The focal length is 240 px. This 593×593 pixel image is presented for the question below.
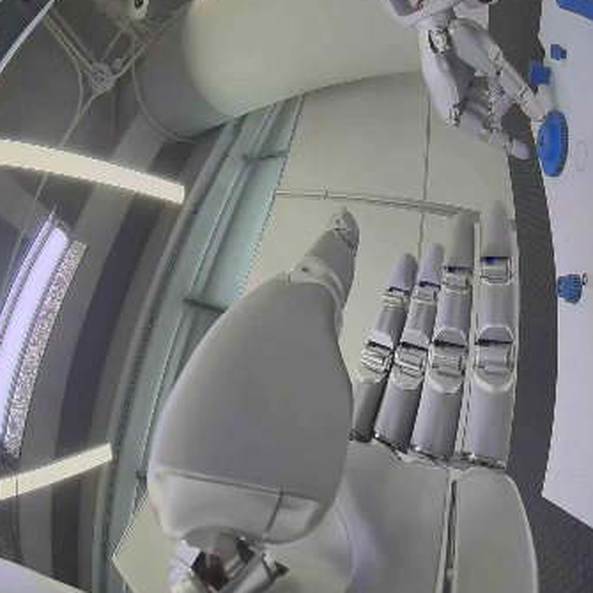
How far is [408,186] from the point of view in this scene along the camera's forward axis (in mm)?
1066

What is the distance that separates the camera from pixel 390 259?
3.344 feet

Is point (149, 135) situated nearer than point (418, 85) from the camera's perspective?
No

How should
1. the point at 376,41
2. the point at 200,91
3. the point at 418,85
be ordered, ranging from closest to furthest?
1. the point at 376,41
2. the point at 418,85
3. the point at 200,91

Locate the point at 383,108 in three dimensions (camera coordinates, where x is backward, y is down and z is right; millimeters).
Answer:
(-1234, -920, 504)

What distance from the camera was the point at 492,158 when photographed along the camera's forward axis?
0.90 metres

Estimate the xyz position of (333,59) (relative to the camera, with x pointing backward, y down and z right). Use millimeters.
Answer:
(-1101, -1072, 181)

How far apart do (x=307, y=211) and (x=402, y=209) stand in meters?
0.50

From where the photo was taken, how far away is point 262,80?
1.31 metres

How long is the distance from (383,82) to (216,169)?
148.2 centimetres

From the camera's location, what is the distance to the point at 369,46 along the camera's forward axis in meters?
0.98

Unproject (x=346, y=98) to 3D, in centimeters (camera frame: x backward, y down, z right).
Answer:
(-137.1, -105.5, 30.4)

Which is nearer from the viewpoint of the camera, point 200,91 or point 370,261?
point 370,261

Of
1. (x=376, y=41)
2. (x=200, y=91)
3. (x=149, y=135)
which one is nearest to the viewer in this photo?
(x=376, y=41)

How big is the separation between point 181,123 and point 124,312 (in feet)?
4.35

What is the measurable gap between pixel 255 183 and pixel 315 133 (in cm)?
83.5

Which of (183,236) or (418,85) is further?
(183,236)

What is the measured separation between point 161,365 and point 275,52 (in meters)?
2.04

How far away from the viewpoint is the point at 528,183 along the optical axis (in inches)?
9.74

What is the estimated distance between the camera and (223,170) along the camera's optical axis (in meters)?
2.06

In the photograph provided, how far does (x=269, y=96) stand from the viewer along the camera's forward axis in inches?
55.59

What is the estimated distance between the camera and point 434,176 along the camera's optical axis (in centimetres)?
101.8

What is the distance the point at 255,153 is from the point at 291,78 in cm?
96.0
